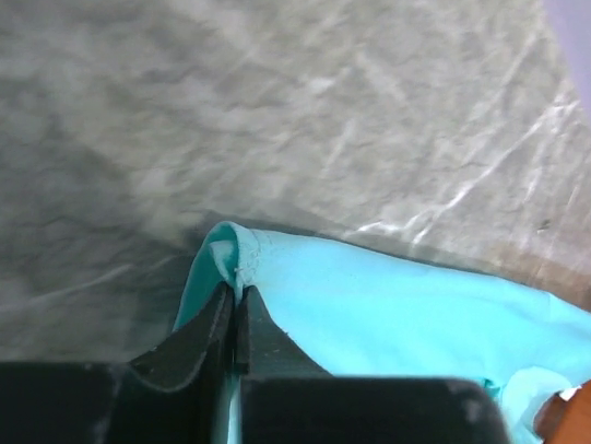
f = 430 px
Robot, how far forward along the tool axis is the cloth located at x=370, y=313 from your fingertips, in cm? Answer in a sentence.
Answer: The forward distance from the fingertips along the gripper's axis to the cloth located at x=370, y=313 is 3.7 centimeters.
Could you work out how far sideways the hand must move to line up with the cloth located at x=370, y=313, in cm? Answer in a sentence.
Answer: The sideways correction needed to align the end effector with the cloth located at x=370, y=313 is 6.7 centimeters to the right.
